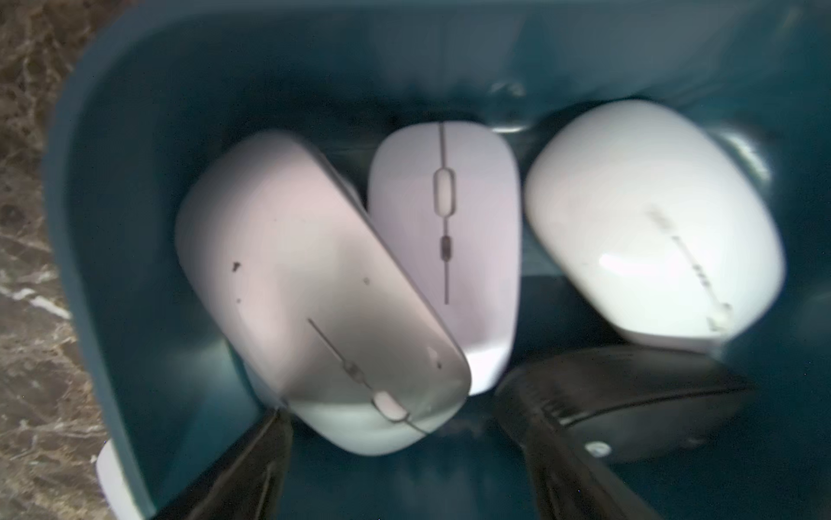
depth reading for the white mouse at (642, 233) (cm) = 9.5
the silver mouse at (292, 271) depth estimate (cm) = 8.1
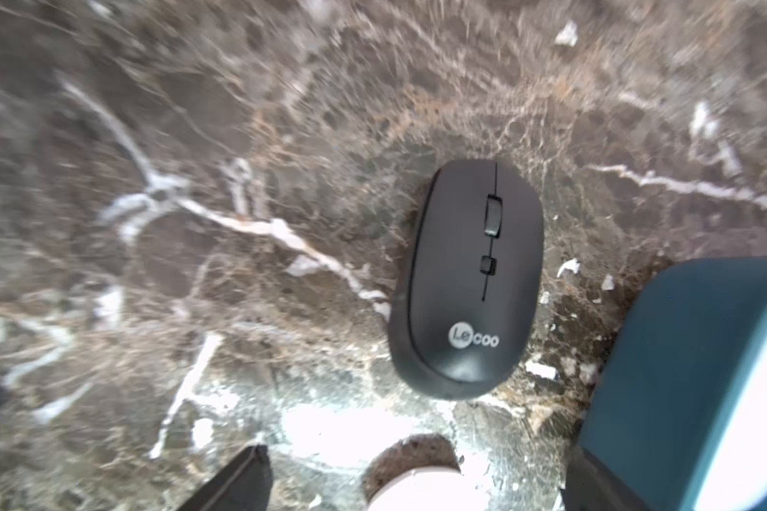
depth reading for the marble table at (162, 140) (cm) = 12.4
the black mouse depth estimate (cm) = 12.3
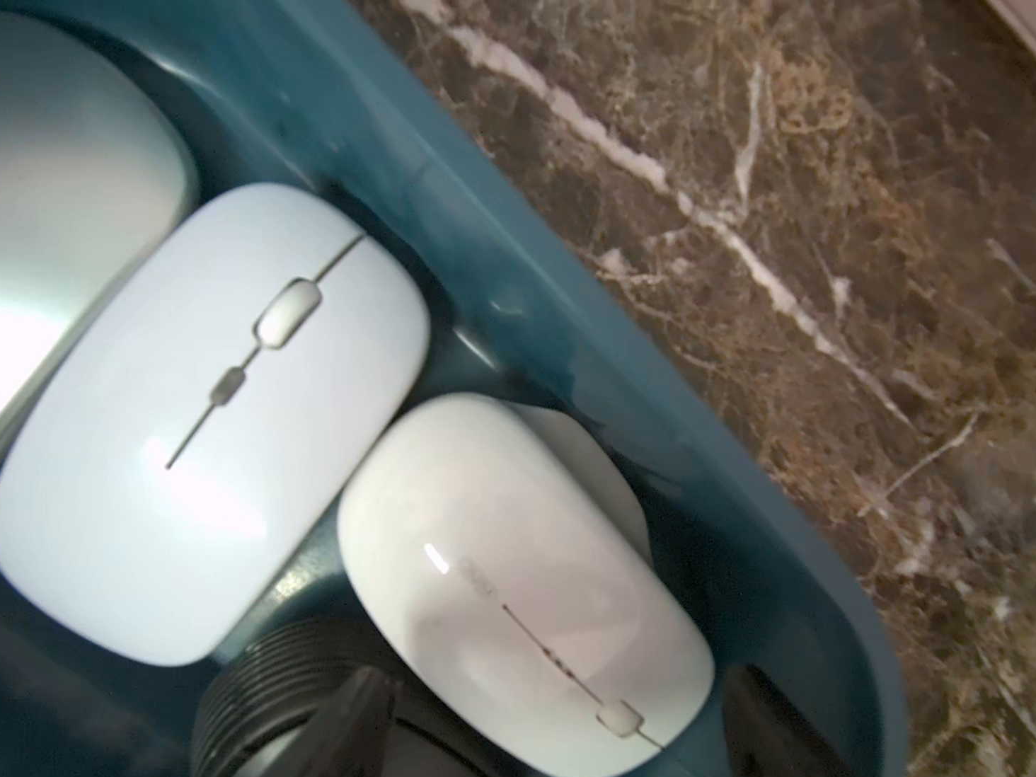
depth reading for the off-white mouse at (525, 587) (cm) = 10.5
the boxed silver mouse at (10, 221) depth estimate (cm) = 9.4
